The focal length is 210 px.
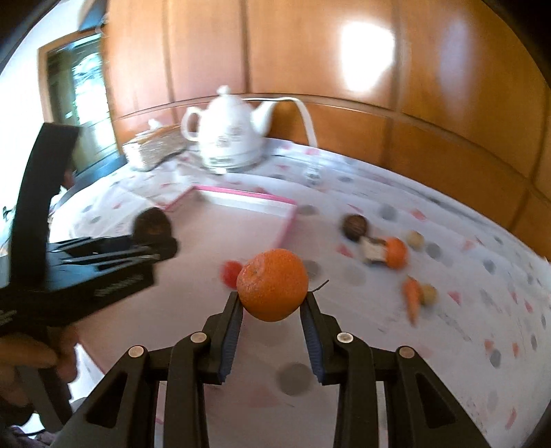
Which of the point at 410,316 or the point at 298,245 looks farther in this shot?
the point at 298,245

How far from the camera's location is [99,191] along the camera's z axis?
45.6cm

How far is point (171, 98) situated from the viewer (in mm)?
620

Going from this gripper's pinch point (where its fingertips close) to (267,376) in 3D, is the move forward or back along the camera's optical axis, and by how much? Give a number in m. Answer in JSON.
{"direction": "forward", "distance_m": 0.025}

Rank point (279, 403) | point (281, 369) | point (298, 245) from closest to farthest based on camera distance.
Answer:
point (279, 403) < point (281, 369) < point (298, 245)

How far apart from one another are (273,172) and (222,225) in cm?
19.0

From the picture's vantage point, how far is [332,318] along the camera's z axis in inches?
3.67

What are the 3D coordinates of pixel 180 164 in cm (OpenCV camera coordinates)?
(-23.7, -20.0, 49.6)

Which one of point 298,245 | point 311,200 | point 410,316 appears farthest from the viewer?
point 311,200

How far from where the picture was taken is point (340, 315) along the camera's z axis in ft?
0.65

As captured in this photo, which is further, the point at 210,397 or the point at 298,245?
the point at 298,245

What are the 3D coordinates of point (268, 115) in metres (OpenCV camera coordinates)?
(-0.004, -0.264, 0.396)

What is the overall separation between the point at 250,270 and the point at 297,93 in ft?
1.56

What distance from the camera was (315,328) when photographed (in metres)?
0.09

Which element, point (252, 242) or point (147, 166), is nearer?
point (252, 242)

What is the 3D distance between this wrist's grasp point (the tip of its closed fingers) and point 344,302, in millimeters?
113

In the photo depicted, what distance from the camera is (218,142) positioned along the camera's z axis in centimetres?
39.6

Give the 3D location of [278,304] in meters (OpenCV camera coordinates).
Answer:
(0.004, 0.032, 0.102)

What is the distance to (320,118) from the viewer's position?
42.4 cm

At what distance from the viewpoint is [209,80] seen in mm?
499

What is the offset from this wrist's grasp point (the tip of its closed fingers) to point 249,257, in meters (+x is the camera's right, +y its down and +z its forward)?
(-0.027, -0.016, 0.125)

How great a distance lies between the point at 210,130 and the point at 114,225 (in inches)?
10.75

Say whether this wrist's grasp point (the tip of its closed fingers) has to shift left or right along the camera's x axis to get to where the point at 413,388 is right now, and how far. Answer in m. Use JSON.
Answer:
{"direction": "right", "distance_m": 0.046}

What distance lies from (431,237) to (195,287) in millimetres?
351

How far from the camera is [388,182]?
39.6 centimetres

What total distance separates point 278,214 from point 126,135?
1.30 metres

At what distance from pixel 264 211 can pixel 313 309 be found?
9.22 inches
